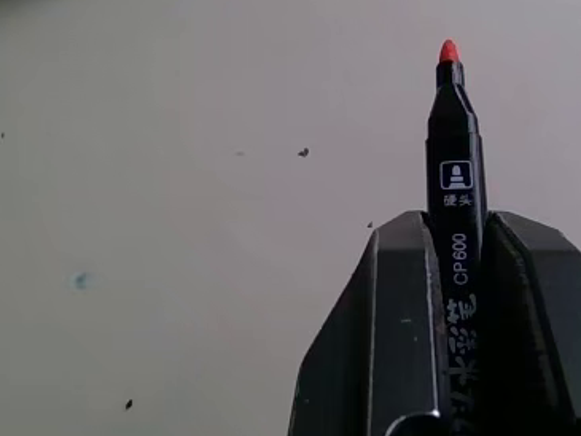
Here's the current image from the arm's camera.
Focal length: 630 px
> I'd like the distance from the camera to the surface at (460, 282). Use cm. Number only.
8.5
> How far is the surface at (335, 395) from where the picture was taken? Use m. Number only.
0.063
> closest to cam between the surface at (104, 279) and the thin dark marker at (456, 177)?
thin dark marker at (456, 177)
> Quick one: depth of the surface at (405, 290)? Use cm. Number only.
7.0
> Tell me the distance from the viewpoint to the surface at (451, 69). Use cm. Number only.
11.2
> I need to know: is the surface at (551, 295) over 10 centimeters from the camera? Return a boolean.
False
